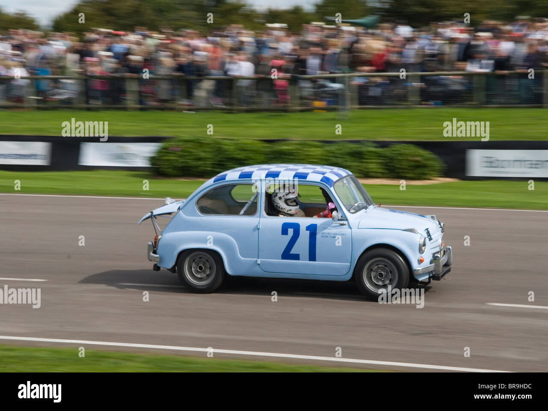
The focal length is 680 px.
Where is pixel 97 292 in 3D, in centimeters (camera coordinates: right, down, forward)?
(-226, 111, 872)

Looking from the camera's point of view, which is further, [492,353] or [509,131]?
[509,131]

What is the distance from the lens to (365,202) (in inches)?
340

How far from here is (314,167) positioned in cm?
851

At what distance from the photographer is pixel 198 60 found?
2186cm

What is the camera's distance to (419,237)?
7713 millimetres

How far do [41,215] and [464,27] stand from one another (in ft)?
45.7

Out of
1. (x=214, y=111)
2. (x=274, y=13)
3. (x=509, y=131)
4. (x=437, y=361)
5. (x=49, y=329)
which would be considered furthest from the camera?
(x=274, y=13)

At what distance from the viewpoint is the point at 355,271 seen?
7.88 meters

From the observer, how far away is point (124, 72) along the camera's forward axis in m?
23.0

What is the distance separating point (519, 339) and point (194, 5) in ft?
160

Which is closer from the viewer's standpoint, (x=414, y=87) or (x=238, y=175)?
(x=238, y=175)

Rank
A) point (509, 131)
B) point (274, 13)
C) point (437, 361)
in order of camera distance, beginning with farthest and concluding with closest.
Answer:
point (274, 13) → point (509, 131) → point (437, 361)

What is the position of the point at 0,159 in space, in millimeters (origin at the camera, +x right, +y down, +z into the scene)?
(-7742, -1289, 19307)

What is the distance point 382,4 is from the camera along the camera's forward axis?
43710mm

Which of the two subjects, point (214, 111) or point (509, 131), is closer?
point (509, 131)

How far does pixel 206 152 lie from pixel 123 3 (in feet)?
130

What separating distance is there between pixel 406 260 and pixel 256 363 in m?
2.47

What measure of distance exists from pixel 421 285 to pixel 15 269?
585 cm

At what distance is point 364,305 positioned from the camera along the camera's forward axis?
7831 mm

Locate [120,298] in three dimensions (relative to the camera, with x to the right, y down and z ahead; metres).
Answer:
(-1.89, 1.15, 8.42)

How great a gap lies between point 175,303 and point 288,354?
84.9 inches

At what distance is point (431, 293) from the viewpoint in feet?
27.5
